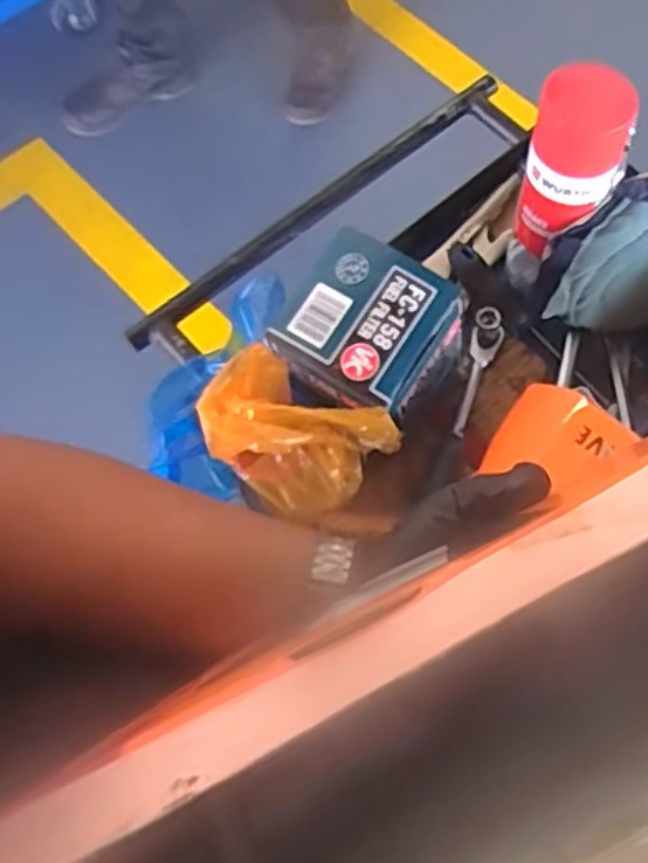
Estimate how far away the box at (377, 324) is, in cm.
58.4
